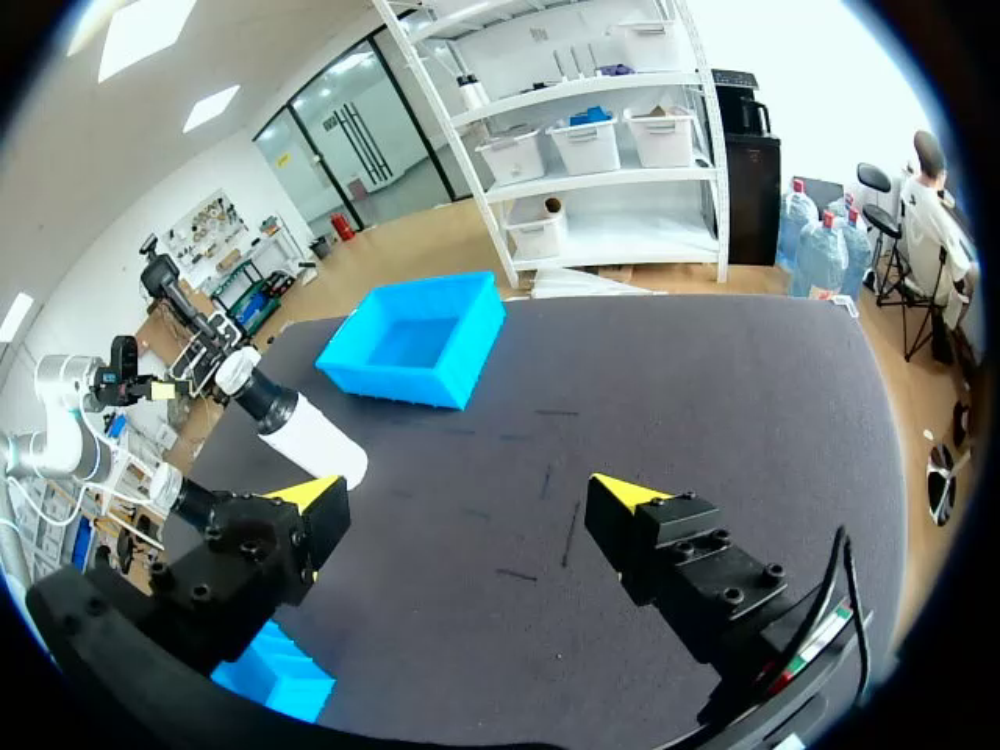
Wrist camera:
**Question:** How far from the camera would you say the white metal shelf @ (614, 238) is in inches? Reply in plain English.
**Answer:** The white metal shelf @ (614, 238) sits about 58 inches away.

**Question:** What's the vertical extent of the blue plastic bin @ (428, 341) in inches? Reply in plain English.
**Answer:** It's 3 inches tall.

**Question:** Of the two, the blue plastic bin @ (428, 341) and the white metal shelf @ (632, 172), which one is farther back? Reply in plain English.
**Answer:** The farther one is the white metal shelf.

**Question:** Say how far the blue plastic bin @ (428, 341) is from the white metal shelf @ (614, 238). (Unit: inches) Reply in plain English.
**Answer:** About 55 inches, straight-line.

